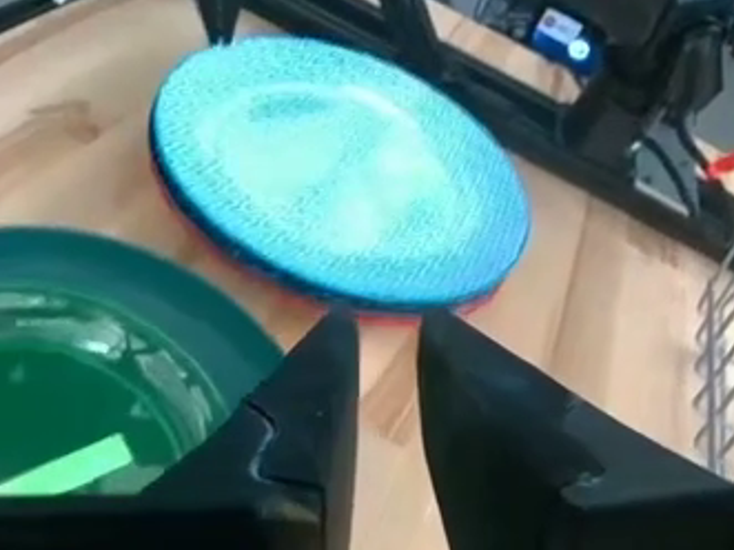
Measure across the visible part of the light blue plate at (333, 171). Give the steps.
Real span ≈ 20.4 cm
Edge pixels: (162, 85), (516, 261)
Span in the image = √((516 - 162)² + (261 - 85)²) = 395 px
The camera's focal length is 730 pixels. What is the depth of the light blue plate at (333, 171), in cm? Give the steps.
Depth = focal length · real span / span in the image = 730 · 20.4 / 395 = 37.7 cm
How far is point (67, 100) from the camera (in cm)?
40.5
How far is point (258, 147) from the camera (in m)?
0.384
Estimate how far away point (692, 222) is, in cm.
51.2
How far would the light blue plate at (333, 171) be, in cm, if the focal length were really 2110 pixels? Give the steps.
Depth = focal length · real span / span in the image = 2110 · 20.4 / 395 = 109.0 cm
